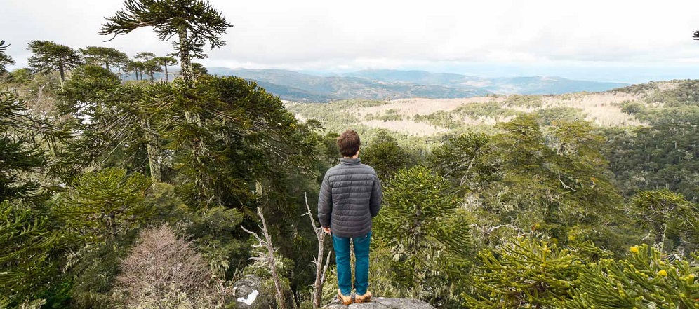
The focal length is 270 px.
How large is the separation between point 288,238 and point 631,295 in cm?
1566

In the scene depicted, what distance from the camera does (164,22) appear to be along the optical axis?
7.38 metres

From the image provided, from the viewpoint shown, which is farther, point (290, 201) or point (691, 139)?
point (691, 139)

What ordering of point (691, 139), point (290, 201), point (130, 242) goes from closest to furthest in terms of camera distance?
1. point (130, 242)
2. point (290, 201)
3. point (691, 139)

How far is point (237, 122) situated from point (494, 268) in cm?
729

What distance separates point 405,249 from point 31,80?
1673 inches

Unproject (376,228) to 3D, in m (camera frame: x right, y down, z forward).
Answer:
(0.75, 2.05, 7.34)

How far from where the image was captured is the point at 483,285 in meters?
3.91

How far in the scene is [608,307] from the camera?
2.64 metres

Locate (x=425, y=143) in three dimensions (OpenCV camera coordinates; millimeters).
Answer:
(22721, -3351, 79250)

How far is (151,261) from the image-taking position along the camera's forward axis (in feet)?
25.3

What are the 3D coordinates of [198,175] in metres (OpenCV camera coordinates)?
(-4.68, 0.65, 8.25)

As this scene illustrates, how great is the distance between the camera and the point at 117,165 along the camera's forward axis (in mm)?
14906

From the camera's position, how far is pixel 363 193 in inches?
146

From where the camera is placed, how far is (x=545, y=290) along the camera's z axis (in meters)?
3.68

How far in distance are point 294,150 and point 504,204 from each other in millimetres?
10618

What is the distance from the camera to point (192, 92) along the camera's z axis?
269 inches

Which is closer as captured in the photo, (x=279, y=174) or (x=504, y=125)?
(x=279, y=174)

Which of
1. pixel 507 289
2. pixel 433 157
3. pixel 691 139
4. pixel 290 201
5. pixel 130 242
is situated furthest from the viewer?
pixel 691 139

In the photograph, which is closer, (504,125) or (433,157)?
(504,125)

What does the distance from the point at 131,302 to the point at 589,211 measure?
17330mm

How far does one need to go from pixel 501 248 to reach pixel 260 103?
826 cm

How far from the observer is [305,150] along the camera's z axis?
32.4 feet
